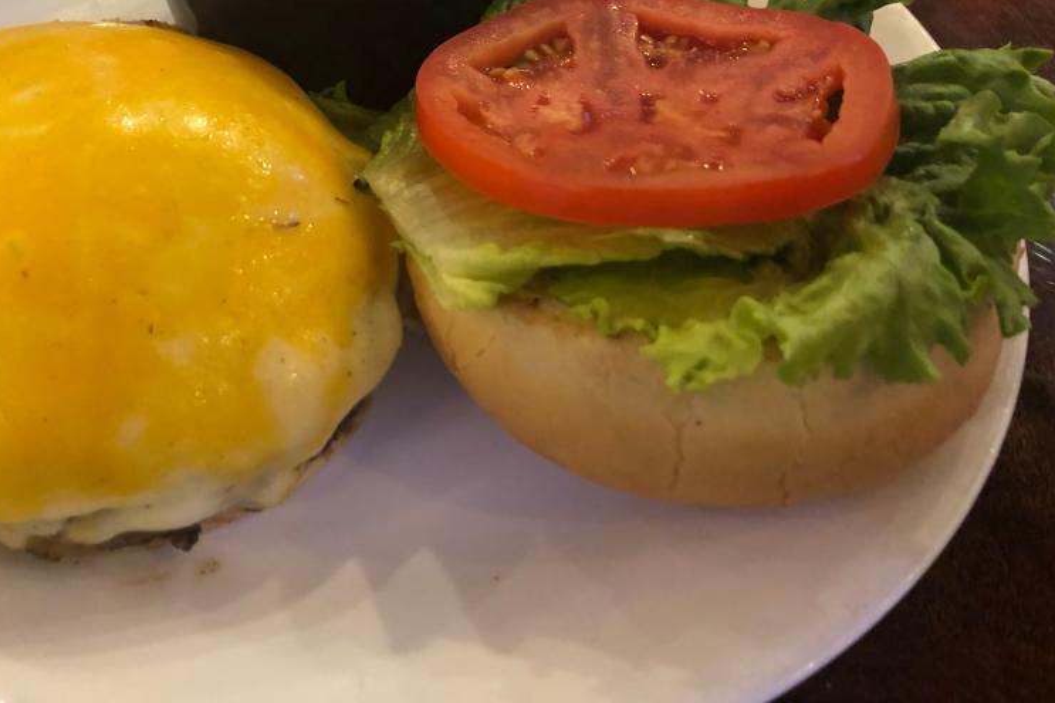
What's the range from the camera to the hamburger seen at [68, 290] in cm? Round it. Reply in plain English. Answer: Its depth is about 26 cm.
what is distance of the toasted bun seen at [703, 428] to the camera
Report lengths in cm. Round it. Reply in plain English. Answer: It's roughly 26 cm from the lens.
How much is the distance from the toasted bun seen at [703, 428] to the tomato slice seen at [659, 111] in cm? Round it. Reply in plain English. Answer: roughly 6 cm
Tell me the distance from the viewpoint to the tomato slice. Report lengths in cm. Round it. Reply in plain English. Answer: Maybe 27 cm.
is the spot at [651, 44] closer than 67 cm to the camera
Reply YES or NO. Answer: YES
